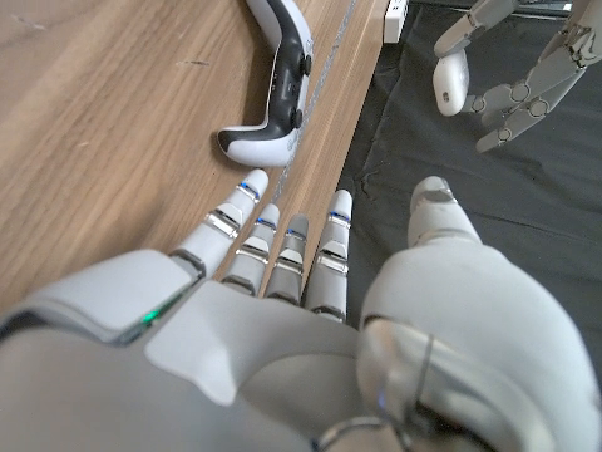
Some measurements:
1. how far pixel (425, 88) from pixel (304, 65)
Give it in mm.
About 687 mm apart.
2. how far away is pixel (316, 84) from pixel (539, 148)
Give it in mm.
My estimate is 608 mm.
3. Tell me the distance between the camera and pixel (316, 84). Give it in mm.
Roughly 460 mm from the viewpoint.
4. Depth to pixel (44, 337), please. Give it in mm.
Pixel (44, 337) sits about 53 mm away.
5. How far into the scene is pixel (539, 148), counting from the camera? Give it in mm.
The depth is 683 mm.
6. Does pixel (457, 280) lie farther from the camera than pixel (425, 88)?
Nope
